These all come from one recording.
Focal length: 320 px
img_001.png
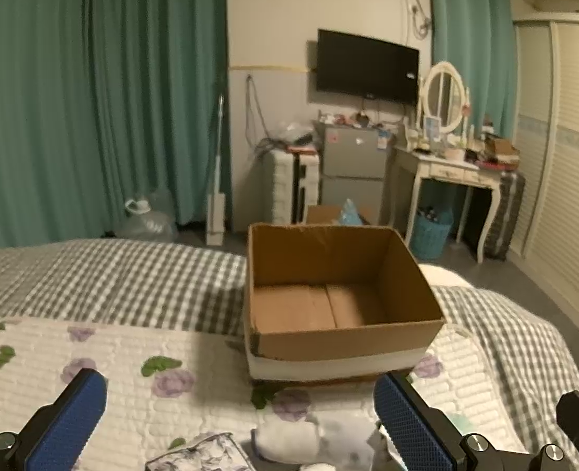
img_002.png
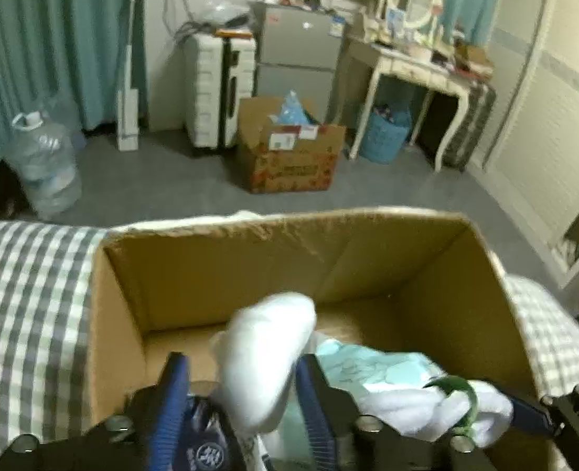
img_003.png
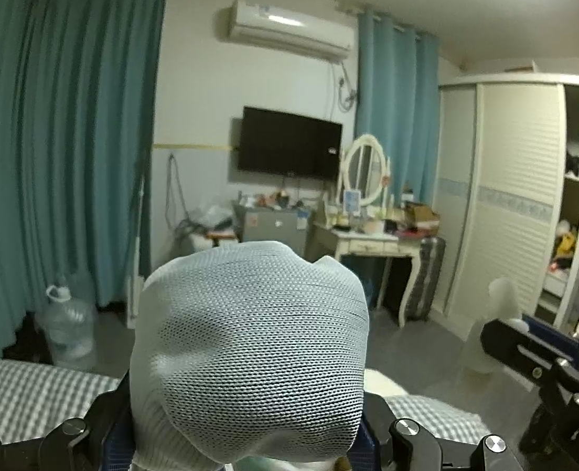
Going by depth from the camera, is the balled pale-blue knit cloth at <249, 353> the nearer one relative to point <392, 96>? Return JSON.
{"result": true}
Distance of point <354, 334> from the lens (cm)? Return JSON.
{"result_cm": 9.2}
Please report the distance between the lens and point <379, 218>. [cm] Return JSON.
{"result_cm": 241.4}
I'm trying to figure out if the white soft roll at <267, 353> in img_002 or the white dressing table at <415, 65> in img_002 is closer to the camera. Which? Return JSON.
{"result": "white soft roll"}
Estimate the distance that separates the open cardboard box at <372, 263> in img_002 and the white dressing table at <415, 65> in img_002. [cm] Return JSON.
{"result_cm": 177.4}
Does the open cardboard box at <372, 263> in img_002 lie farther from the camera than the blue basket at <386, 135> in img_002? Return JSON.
{"result": false}
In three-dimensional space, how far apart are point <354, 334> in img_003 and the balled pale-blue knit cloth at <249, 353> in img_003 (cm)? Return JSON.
{"result_cm": 3.4}
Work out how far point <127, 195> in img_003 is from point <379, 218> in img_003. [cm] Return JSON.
{"result_cm": 181.9}
